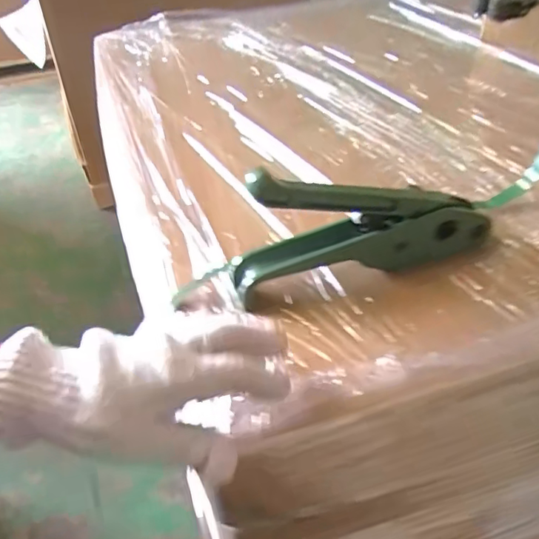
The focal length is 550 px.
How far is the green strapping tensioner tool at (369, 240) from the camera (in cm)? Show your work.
Opposite edges: (249, 191), (490, 221)
True size across the line of sight ≈ 22.3 cm
Size in pixels = √((490 − 249)² + (221 − 191)²) = 243 px
Depth = focal length × true size ÷ size in pixels = 550 × 22.3 ÷ 243 = 50.5 cm
